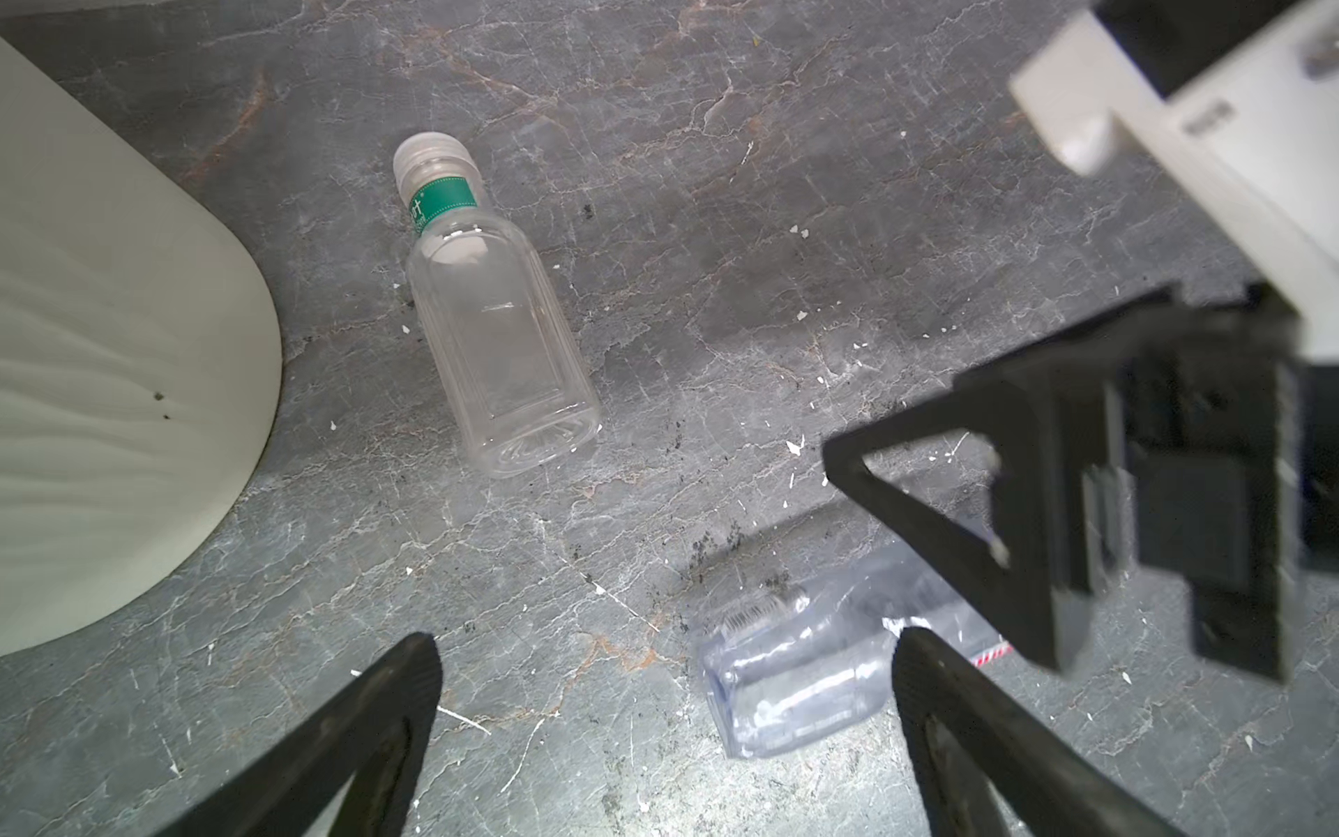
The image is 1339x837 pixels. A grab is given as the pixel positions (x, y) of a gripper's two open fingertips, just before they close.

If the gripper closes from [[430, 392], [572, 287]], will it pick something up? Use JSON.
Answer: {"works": true}

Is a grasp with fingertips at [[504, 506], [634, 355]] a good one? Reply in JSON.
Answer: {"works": false, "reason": "slips"}

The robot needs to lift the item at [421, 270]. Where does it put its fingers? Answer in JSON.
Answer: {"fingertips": [[403, 324], [563, 260]]}

